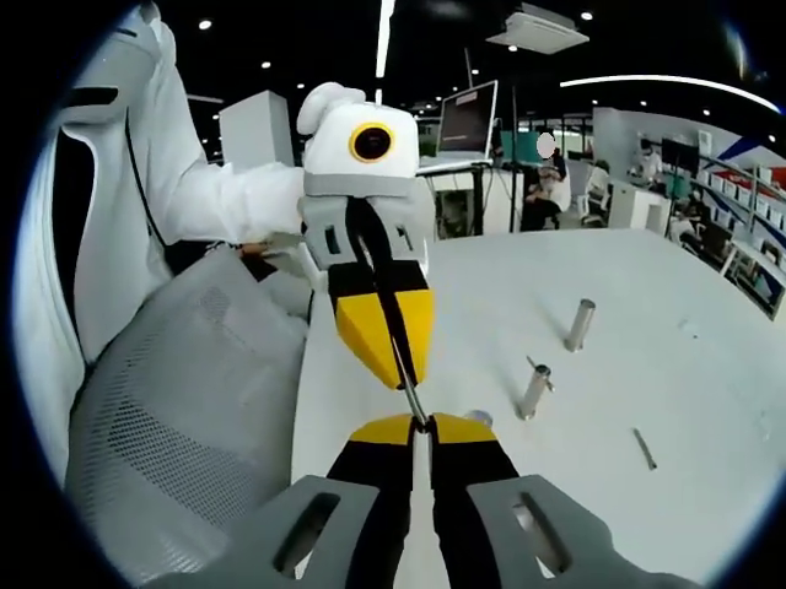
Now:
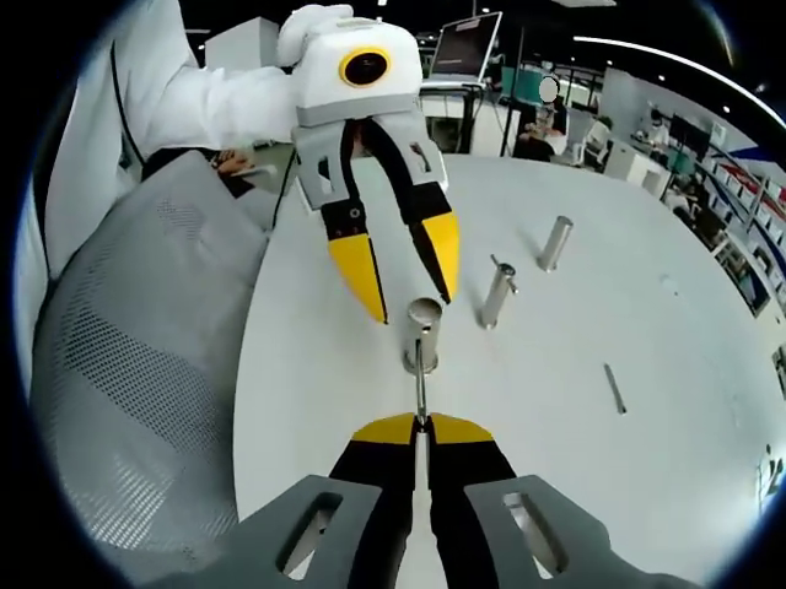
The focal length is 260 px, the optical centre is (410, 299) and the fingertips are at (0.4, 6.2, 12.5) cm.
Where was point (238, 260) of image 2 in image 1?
[274, 352]
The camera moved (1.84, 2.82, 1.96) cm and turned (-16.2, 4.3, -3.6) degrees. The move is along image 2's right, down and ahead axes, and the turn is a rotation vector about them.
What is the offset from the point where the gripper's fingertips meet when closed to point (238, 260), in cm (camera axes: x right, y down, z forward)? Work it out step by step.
Match in image 1: (274, 352)
Lens distortion: too large to triangulate
Depth by eye ≈ 25.3 cm
Right of the camera ≈ -20.0 cm
Down from the camera ≈ -4.5 cm
Offset = (right, down, depth) - fingertips = (-20.0, -4.5, 25.3) - (0.4, 6.2, 12.5) = (-20.4, -10.7, 12.8) cm
Would closing now pinch that exact spot? no
